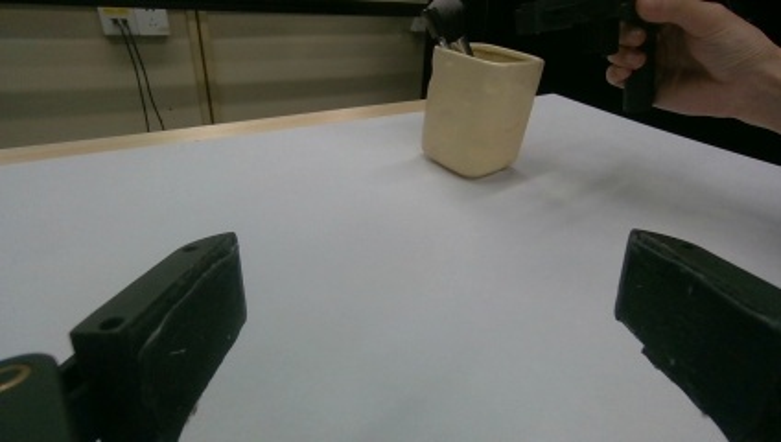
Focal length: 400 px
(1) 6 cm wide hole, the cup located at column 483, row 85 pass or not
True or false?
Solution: False
